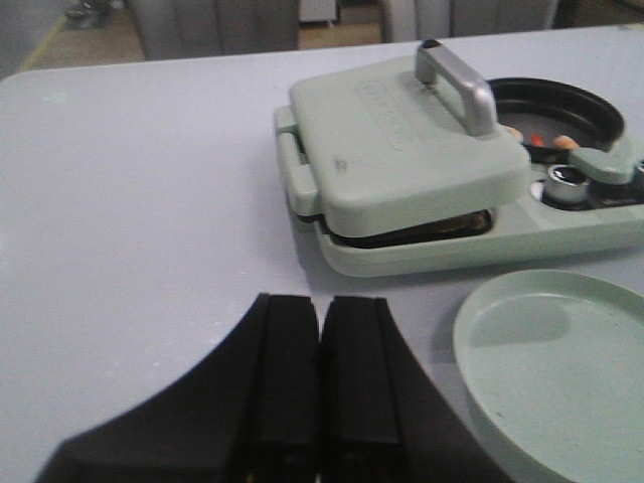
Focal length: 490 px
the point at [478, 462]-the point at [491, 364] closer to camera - The point at [478, 462].
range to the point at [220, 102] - 742 millimeters.
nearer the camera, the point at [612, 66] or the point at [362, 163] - The point at [362, 163].
